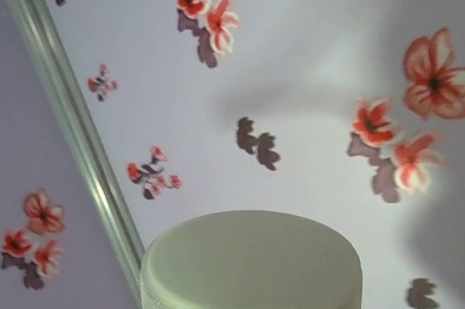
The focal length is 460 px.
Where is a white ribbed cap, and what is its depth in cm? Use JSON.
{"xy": [253, 291], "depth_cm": 7.6}
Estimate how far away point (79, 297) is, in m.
0.711
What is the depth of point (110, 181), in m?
0.722
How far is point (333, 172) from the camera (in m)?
0.456
